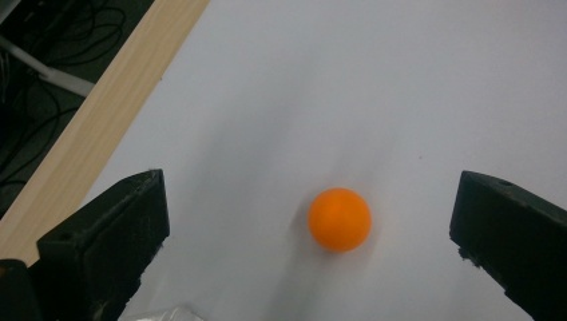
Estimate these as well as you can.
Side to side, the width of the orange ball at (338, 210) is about 4 cm.
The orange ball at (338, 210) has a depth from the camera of 18 cm.
